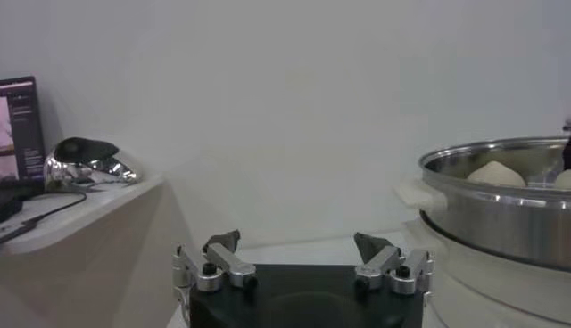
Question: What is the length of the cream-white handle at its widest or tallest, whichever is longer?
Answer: 65 millimeters

